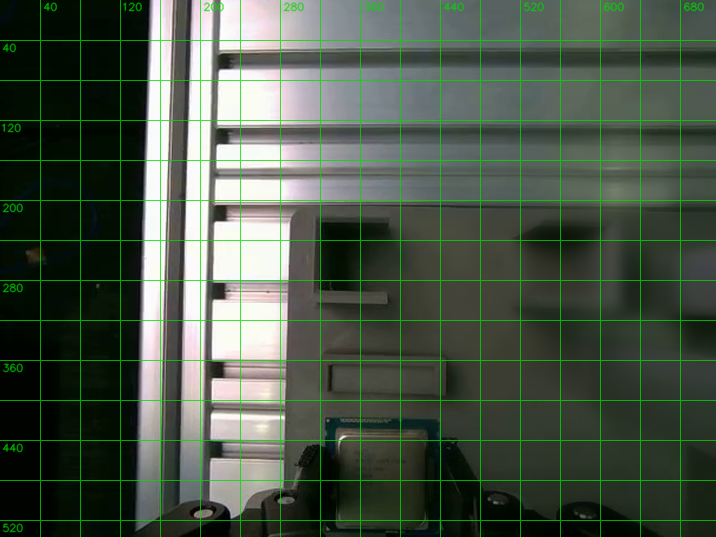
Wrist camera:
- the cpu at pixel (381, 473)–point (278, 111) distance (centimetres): 18.2
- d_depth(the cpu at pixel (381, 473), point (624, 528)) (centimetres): 4.8
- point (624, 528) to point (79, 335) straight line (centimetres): 125.1
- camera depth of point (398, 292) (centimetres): 22.7
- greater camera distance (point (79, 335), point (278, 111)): point (79, 335)
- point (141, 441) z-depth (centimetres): 23.3
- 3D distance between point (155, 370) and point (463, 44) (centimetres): 22.9
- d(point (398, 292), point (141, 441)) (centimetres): 15.0
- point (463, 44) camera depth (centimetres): 24.1
